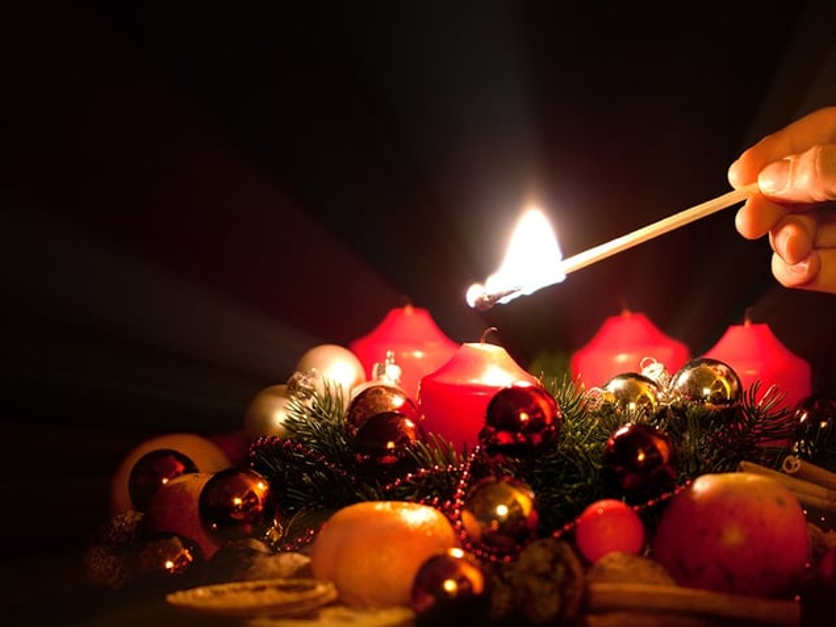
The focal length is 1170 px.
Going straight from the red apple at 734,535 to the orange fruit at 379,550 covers 0.153m.
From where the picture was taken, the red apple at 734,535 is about 0.504m away.
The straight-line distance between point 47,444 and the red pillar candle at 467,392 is 0.445m.
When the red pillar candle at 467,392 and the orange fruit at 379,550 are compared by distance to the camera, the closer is the orange fruit.
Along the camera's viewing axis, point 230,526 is 0.573m out.
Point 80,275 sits 0.931m from the camera.
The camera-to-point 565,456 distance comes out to 0.579m.
